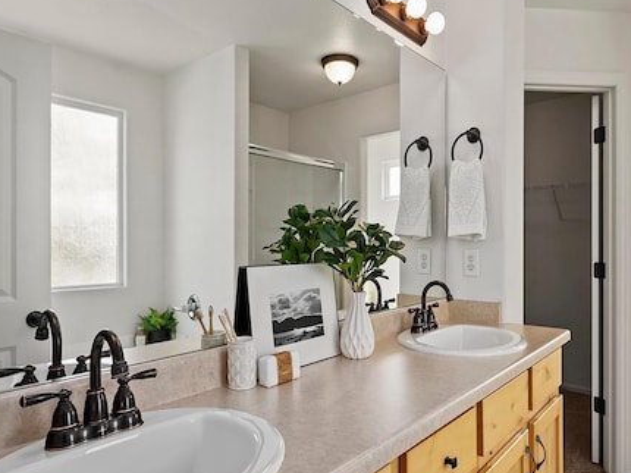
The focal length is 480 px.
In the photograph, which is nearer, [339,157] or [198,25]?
[198,25]

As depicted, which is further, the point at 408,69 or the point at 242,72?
the point at 408,69

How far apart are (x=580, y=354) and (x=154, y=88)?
376 cm

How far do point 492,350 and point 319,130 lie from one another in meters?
0.90

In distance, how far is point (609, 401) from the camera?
2414 millimetres

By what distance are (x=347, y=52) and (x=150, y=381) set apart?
125cm

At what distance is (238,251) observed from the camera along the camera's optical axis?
1.30m

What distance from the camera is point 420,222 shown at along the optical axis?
2031 millimetres

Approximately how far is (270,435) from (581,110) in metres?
3.74

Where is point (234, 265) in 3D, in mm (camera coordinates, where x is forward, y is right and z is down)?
(1289, -212, 76)

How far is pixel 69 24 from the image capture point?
1.02 metres

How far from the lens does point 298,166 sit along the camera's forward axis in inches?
59.4

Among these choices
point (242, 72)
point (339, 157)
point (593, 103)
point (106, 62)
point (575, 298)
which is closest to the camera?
point (106, 62)

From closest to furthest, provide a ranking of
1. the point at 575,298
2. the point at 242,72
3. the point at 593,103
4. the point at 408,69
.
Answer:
the point at 242,72
the point at 408,69
the point at 593,103
the point at 575,298

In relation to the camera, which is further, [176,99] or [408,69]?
[408,69]

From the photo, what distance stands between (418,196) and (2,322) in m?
1.54

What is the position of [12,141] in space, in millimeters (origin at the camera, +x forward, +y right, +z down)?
(942, -561, -177)

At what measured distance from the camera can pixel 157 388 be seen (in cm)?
108

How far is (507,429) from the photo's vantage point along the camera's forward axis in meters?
1.32

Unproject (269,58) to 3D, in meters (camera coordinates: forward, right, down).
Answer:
(1.43, -0.13, -0.53)

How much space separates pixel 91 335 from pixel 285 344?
49cm

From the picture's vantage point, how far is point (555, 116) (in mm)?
3701

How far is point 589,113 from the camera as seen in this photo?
3.57 meters
